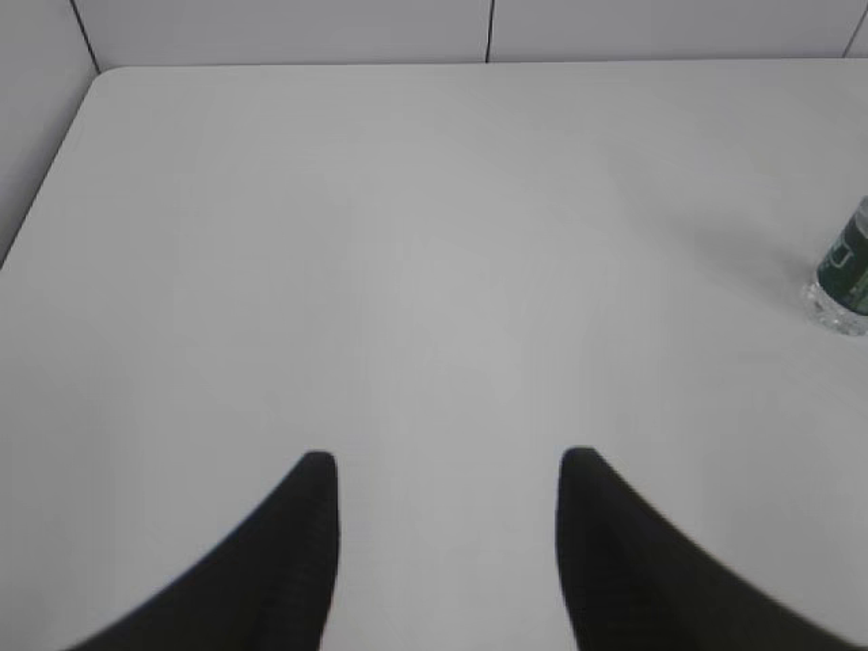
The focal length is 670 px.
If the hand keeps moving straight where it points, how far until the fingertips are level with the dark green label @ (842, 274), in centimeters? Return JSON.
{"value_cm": 32.1}
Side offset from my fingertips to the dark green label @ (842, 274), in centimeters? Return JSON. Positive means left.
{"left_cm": -26.3}
